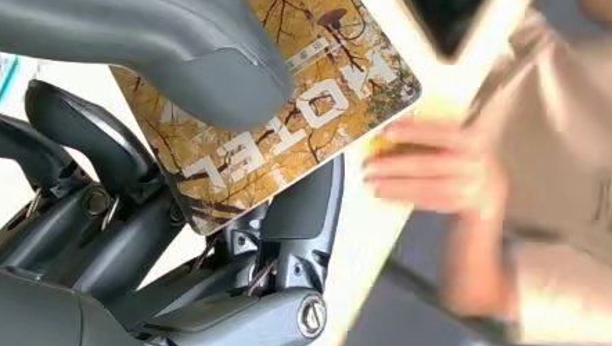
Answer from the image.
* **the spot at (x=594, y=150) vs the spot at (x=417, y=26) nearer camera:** The spot at (x=417, y=26)
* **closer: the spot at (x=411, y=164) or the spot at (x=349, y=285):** The spot at (x=411, y=164)
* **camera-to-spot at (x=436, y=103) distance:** 22.5 inches
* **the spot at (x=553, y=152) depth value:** 32.9 inches
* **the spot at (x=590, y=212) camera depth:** 31.2 inches
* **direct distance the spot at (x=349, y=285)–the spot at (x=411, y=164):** 6.1 inches
